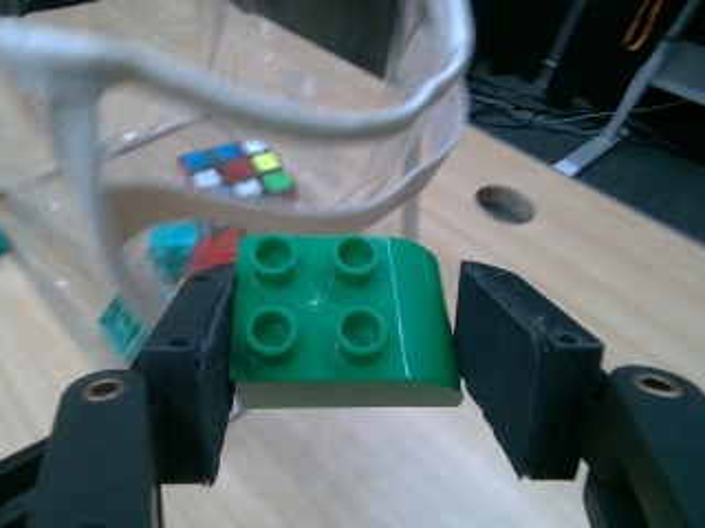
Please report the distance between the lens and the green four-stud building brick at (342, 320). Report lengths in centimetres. 8.7 centimeters
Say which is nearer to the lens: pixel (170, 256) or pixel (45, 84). Pixel (45, 84)
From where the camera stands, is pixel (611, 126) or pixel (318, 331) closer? Pixel (318, 331)
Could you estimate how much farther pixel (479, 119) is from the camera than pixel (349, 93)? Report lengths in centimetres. 136.9 centimeters
